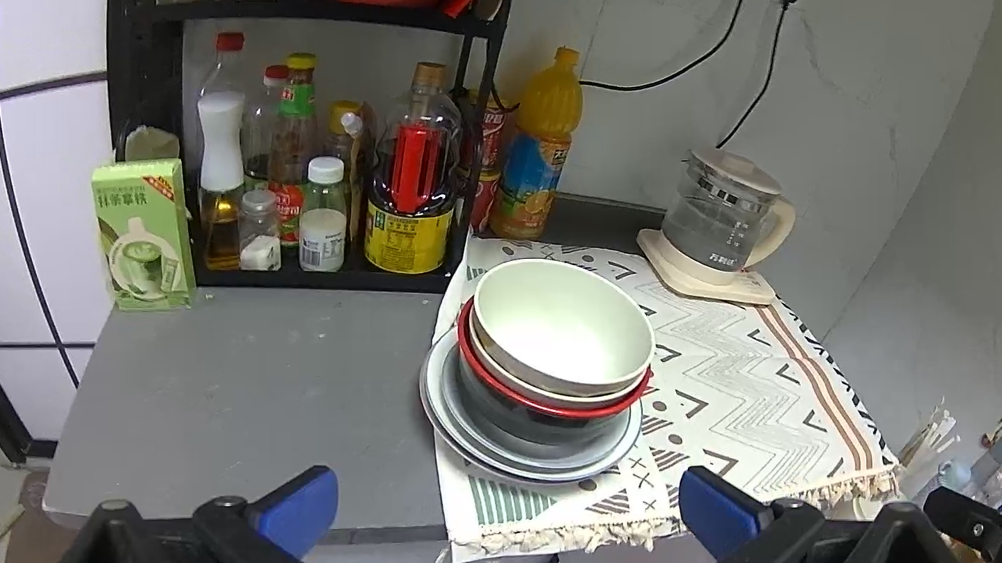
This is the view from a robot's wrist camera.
dist the patterned cloth near 745,396 to the orange juice bottle near 548,116 - 43 centimeters
estimated width of the orange juice bottle near 548,116 - 7 centimeters
more remote of the white bowl near 559,326 and the kettle near 730,216 - the kettle
less depth (the orange juice bottle near 548,116 vs the green carton near 138,197) - the green carton
